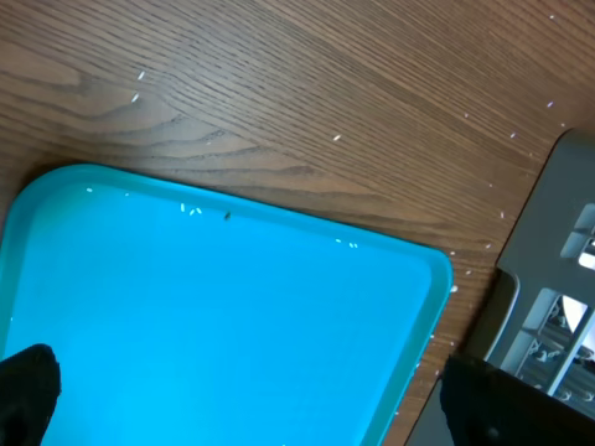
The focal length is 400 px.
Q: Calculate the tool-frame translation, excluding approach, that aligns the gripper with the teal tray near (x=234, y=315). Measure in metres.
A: Left by 0.015 metres, then down by 0.148 metres.
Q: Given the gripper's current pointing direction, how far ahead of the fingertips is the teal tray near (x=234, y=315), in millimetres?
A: About 203 millimetres.
